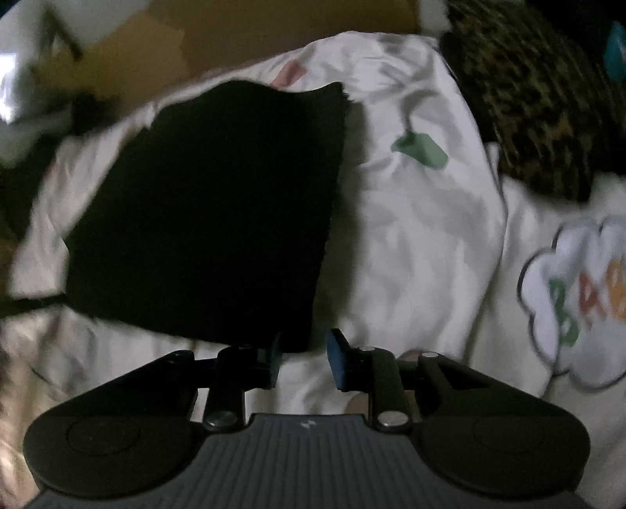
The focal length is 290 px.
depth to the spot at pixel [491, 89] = 189 mm.
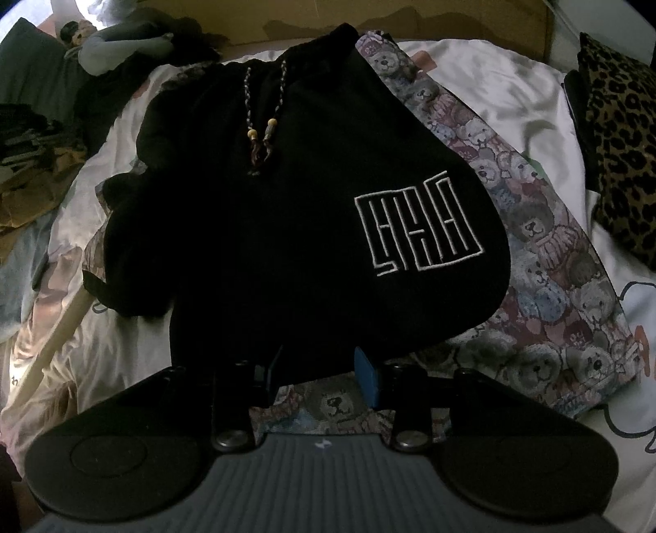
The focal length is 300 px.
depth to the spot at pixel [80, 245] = 357 mm.
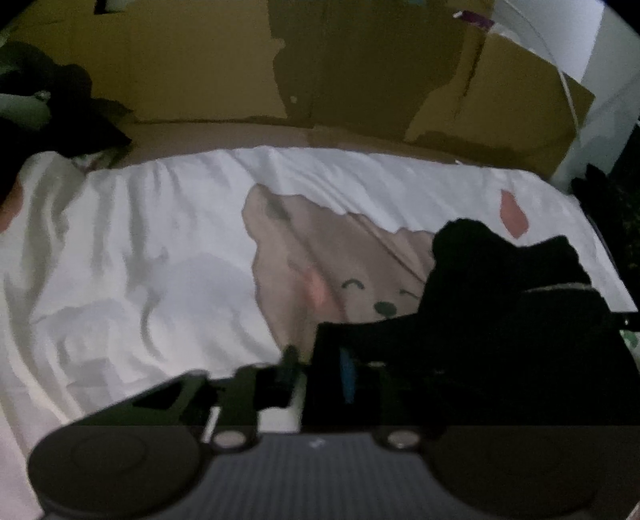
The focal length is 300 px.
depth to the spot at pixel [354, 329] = 167 mm.
